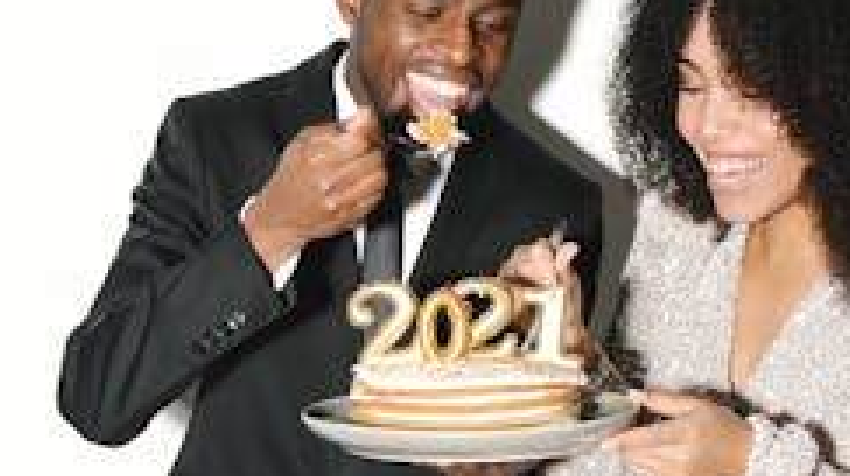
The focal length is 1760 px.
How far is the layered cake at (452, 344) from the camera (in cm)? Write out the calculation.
Endpoints: (350, 382), (587, 382)
Real size ≈ 27.9 cm
Apparent size = 587 - 350 = 237 px
Depth = focal length * real size / apparent size = 1760 * 27.9 / 237 = 207.2 cm
